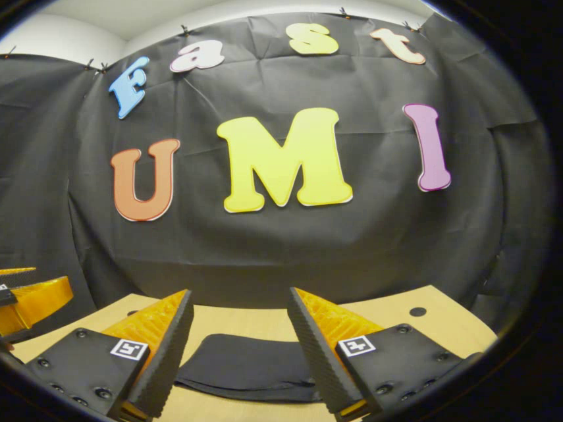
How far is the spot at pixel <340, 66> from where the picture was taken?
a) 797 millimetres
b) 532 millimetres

b

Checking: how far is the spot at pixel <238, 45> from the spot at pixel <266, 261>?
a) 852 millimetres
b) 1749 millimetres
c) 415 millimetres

a

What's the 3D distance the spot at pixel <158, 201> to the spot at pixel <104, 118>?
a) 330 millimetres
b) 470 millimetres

b

